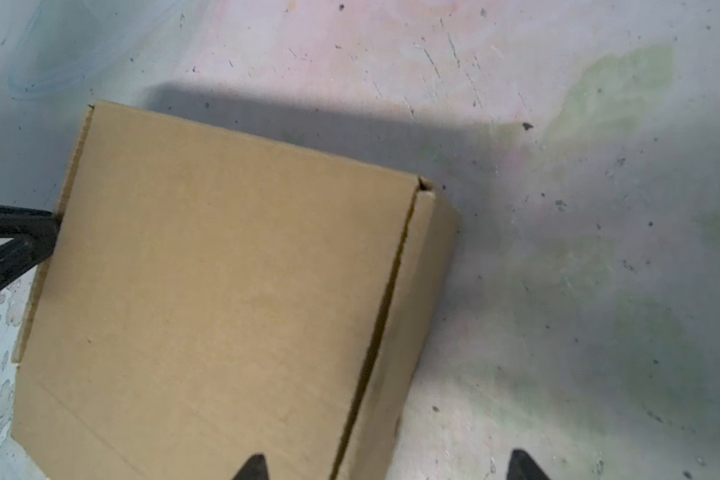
**Question:** For this frame, decide whether the end effector is aligned with the cardboard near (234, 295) to within 4 centimetres.
a: Yes
b: No
**Answer:** b

**Question:** The cardboard is how far from the camera?
a: 16.0 centimetres
b: 8.8 centimetres
c: 4.8 centimetres
**Answer:** a

